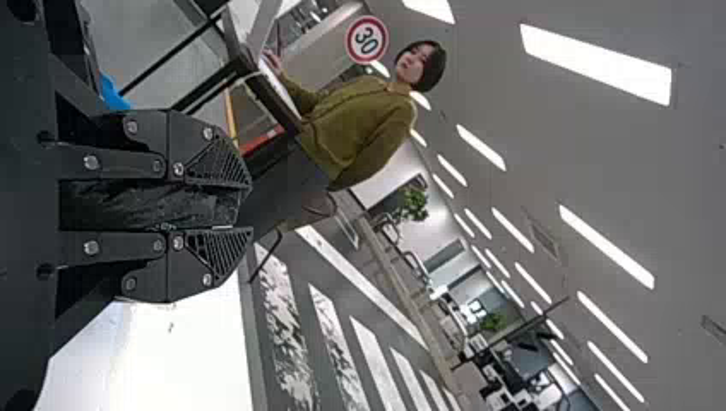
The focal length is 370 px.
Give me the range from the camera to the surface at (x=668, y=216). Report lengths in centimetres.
approximately 288.6 cm
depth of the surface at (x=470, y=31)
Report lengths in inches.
approximately 154.3 in
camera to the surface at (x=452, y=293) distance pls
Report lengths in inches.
approximately 314.7 in
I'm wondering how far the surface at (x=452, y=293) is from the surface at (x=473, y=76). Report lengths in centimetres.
approximately 499.0 cm
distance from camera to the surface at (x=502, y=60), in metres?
approximately 3.709 m
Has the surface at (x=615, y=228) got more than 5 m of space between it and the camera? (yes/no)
no
